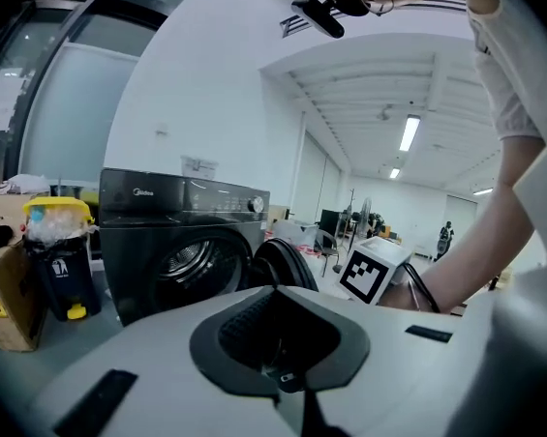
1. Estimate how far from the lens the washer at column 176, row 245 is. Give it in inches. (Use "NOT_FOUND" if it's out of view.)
14.2
